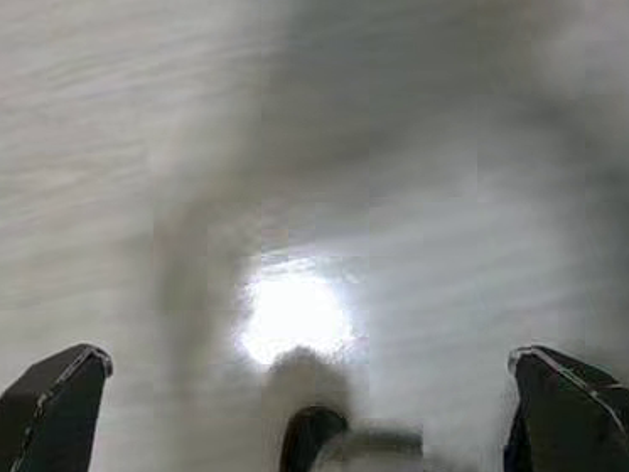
please estimate depth for the spot at pixel (x=0, y=226)
No need to be exact.
Answer:
~61 centimetres
Could you check if the spot at pixel (x=4, y=272) is closer to the camera than 78 centimetres?
Answer:
Yes
Range to the spot at pixel (x=144, y=258)? No need to be exact.
Answer:
~62 centimetres
